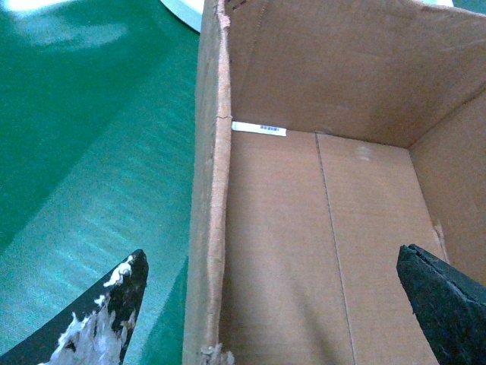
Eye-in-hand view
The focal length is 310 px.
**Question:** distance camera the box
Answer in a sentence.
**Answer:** The estimated depth of the box from the camera is 348 mm.

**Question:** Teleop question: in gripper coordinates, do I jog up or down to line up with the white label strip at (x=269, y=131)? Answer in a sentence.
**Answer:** For pointing at the white label strip at (x=269, y=131), the required vertical shift in the gripper's frame is down.

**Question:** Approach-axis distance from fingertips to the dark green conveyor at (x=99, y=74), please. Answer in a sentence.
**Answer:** The remaining forward travel before the fingers are even with the dark green conveyor at (x=99, y=74) is 336 mm.

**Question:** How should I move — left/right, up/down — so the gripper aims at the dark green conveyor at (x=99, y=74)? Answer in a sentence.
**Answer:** Getting the TCP in line with the dark green conveyor at (x=99, y=74) takes 198 mm left and 0 mm up.

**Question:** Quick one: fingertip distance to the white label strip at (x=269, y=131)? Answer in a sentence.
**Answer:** The distance from the fingertips to the white label strip at (x=269, y=131) is 306 mm.

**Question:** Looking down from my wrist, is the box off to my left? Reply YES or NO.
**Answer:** NO.

